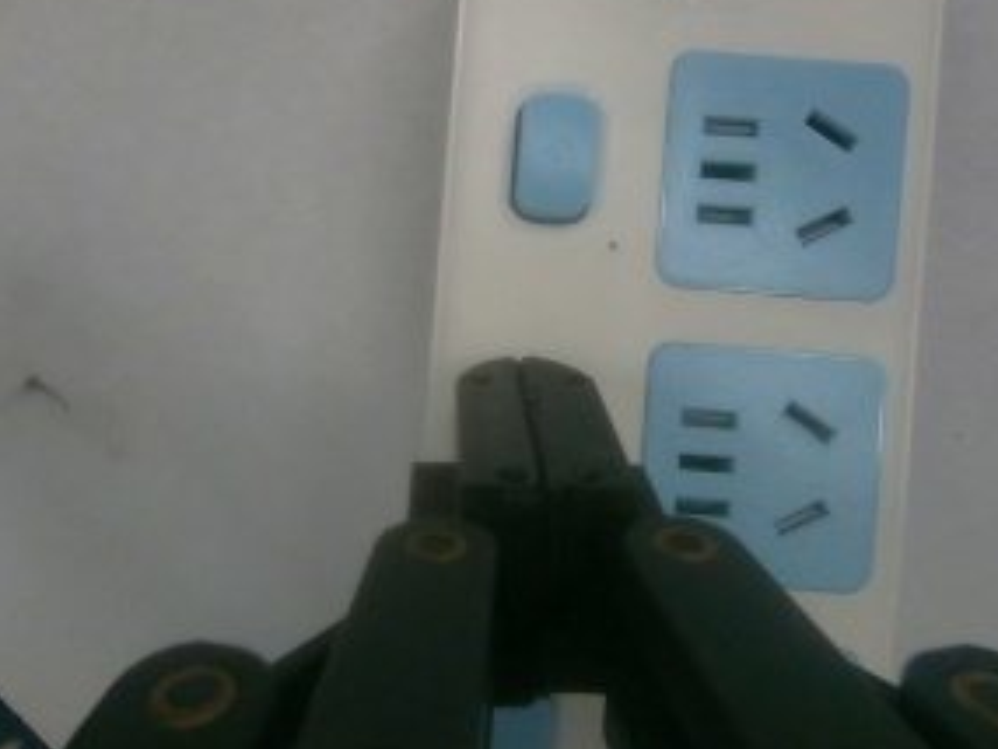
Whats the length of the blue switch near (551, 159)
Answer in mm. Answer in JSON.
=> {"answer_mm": 18}
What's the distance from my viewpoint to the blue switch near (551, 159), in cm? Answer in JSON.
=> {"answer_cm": 10.8}
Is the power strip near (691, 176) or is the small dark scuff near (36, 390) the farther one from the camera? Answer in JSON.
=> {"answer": "small dark scuff"}
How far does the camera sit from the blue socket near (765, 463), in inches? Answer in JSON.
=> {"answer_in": 4.3}
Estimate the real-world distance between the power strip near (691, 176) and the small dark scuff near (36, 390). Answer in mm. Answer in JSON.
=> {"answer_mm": 120}
